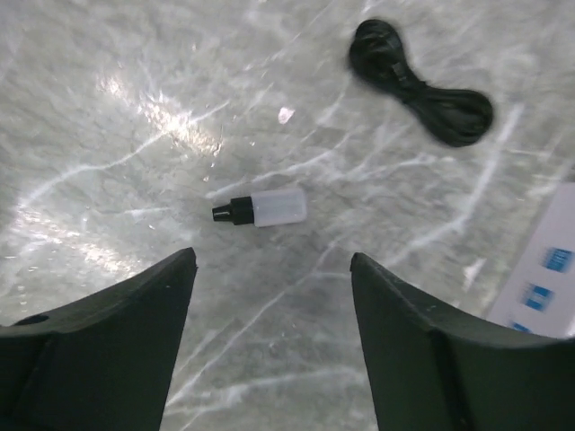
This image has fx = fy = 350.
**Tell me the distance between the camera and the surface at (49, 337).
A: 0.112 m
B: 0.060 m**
B: 0.060 m

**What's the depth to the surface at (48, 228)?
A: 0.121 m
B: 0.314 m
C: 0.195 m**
C: 0.195 m

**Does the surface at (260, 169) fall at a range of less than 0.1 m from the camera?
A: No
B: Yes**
A: No

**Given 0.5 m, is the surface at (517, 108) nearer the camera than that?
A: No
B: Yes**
B: Yes

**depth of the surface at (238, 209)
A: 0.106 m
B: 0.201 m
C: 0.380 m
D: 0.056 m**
B: 0.201 m

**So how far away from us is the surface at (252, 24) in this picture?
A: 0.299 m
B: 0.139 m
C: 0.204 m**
C: 0.204 m

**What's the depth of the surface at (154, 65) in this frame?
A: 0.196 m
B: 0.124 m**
A: 0.196 m

